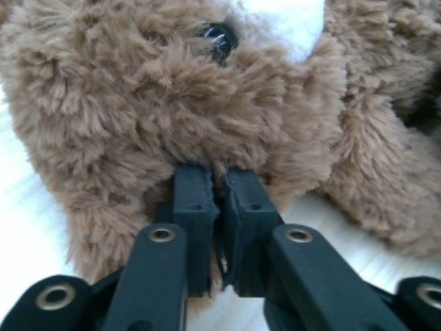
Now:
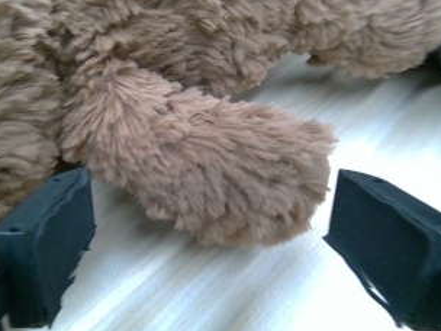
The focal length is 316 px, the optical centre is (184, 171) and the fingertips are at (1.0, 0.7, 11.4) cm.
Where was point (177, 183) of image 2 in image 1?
[413, 205]
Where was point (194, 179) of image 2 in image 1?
[429, 203]
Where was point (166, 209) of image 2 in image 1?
[388, 223]
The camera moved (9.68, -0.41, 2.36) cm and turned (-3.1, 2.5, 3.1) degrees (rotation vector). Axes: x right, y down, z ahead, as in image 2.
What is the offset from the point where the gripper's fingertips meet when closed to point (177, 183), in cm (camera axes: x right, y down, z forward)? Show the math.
In image 1: (413, 205)
Lens distortion: small
Without the rotation = (413, 205) rotated by (3.1, -2.5, -3.1) degrees = (393, 175)
Shift in x = 393 - 177 = 216 px
Pixels from centre = 393 - 184 = 209 px
Depth = (focal length · move right - pixels from centre · move ahead) / shift = (316 · 9.68 - 209 · 2.36) / 216 = (3058.88 - 493.24) / 216 = 2565.64 / 216 = 11.9 cm
Right of the camera = (x - centre x) · depth / focal length = (177 - 184) · 11.9 / 316 = -0.3 cm
Down from the camera = (y - centre y) · depth / focal length = (183 - 171) · 11.9 / 316 = 0.5 cm
From the fingertips = (right, down, depth) - fingertips = (-0.3, 0.5, 11.9) - (1.0, 0.7, 11.4) = (-1.3, -0.2, 0.5) cm
Would the fingertips close on that exact spot? maybe
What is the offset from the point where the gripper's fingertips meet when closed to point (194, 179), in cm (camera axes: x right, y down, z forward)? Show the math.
In image 1: (429, 203)
Lens distortion: small
Without the rotation = (429, 203) rotated by (3.1, -2.5, -3.1) degrees = (408, 173)
Shift in x = 408 - 194 = 214 px
Pixels from centre = 408 - 184 = 224 px
Depth = (focal length · move right - pixels from centre · move ahead) / shift = (316 · 9.68 - 224 · 2.36) / 214 = (3058.88 - 528.64) / 214 = 2530.24 / 214 = 11.8 cm
Right of the camera = (x - centre x) · depth / focal length = (194 - 184) · 11.8 / 316 = 0.4 cm
Down from the camera = (y - centre y) · depth / focal length = (179 - 171) · 11.8 / 316 = 0.3 cm
From the fingertips = (right, down, depth) - fingertips = (0.4, 0.3, 11.8) - (1.0, 0.7, 11.4) = (-0.6, -0.4, 0.4) cm
Would the fingertips close on that exact spot? maybe
